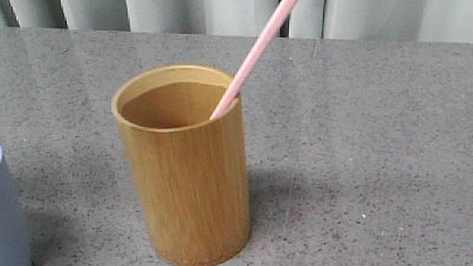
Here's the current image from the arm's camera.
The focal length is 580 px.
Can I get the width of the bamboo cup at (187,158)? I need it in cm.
7.5
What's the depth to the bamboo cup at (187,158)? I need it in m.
0.358
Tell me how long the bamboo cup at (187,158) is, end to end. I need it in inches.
5.7
